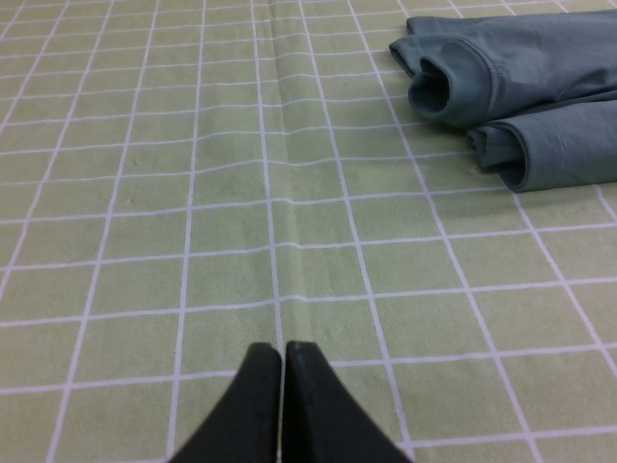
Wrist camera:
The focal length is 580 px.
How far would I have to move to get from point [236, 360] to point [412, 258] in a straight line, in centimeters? Approximately 11.1 centimeters
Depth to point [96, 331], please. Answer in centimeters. Approximately 27.7 centimeters
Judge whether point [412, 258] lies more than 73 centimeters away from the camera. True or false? False
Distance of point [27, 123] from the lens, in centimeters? Approximately 42.1 centimeters
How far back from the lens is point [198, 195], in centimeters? Approximately 35.7 centimeters
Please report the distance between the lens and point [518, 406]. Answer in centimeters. Approximately 24.9 centimeters
